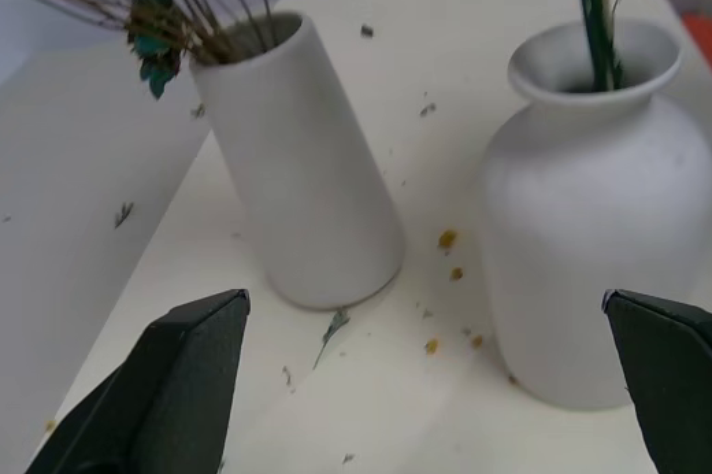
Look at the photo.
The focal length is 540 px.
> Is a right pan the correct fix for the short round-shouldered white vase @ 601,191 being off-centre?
yes
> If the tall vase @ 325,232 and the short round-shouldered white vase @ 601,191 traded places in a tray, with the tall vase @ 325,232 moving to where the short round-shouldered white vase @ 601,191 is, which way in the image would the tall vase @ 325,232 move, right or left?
right
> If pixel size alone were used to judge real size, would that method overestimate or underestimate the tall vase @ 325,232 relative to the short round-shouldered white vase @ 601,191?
underestimate
